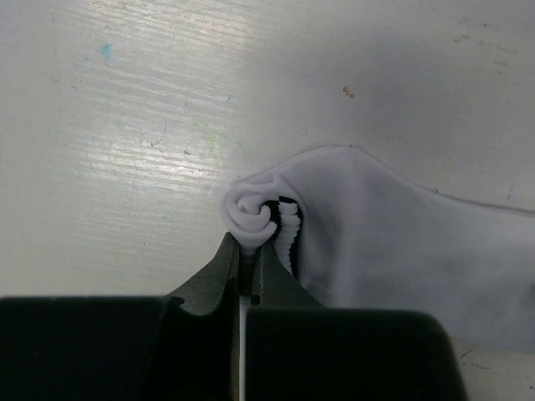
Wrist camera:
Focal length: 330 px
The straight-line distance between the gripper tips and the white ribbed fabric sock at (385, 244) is 69 mm.
